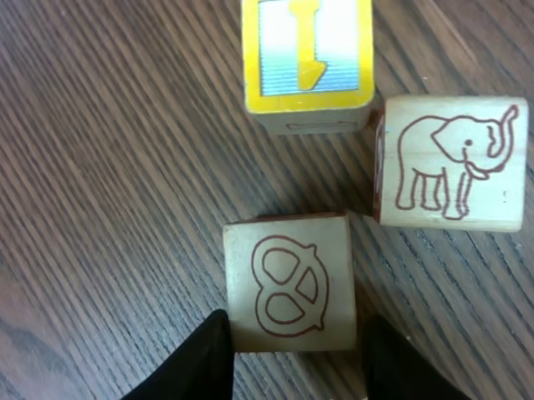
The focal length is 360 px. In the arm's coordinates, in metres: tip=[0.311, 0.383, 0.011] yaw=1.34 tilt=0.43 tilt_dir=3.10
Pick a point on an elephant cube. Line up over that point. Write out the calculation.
Elephant cube: at (451, 161)
Going straight down, the gripper lands at: (306, 331)
Gap right in the image: about 0.032 m
Gap up in the image: about 0.043 m
Image right, in the arm's axes = (cos(yaw), sin(yaw)) = (cos(1.34), sin(1.34)) = (0.229, 0.973)
Image up, in the arm's axes = (-sin(yaw), cos(yaw)) = (-0.973, 0.229)
Move = gap right * image right + gap up * image up = 0.032 * (0.229, 0.973) + 0.043 * (-0.973, 0.229) = (-0.035, 0.041) m
Goal = tip + move = (0.311, 0.383) + (-0.035, 0.041) = (0.276, 0.424) m
Distance to move = sqrt((-0.035)^2 + 0.041^2) = 0.054 m
Lined up already (within 0.02 m)? 0.054 >= 0.02, so no
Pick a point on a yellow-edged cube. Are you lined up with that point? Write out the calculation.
Yellow-edged cube: at (309, 56)
Going straight down, the gripper lands at: (306, 331)
Gap right in the image: about 0.002 m
Gap up in the image: about 0.067 m
Image right, in the arm's axes = (cos(yaw), sin(yaw)) = (cos(1.34), sin(1.34)) = (0.229, 0.973)
Image up, in the arm's axes = (-sin(yaw), cos(yaw)) = (-0.973, 0.229)
Move = gap right * image right + gap up * image up = 0.002 * (0.229, 0.973) + 0.067 * (-0.973, 0.229) = (-0.065, 0.017) m
Goal = tip + move = (0.311, 0.383) + (-0.065, 0.017) = (0.246, 0.400) m
Distance to move = sqrt((-0.065)^2 + 0.017^2) = 0.067 m
Lined up (within 0.02 m)? 0.067 >= 0.02, so no
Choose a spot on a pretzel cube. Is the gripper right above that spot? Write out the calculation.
Pretzel cube: at (287, 282)
Going straight down, the gripper lands at: (306, 331)
Gap right in the image: about -0.003 m
Gap up in the image: about 0.016 m
Image right, in the arm's axes = (cos(yaw), sin(yaw)) = (cos(1.34), sin(1.34)) = (0.229, 0.973)
Image up, in the arm's axes = (-sin(yaw), cos(yaw)) = (-0.973, 0.229)
Move = gap right * image right + gap up * image up = -0.003 * (0.229, 0.973) + 0.016 * (-0.973, 0.229) = (-0.016, 0.001) m
Goal = tip + move = (0.311, 0.383) + (-0.016, 0.001) = (0.295, 0.384) m
Distance to move = sqrt((-0.016)^2 + 0.001^2) = 0.016 m
Lined up (within 0.02 m)? 0.016 < 0.02, so yes
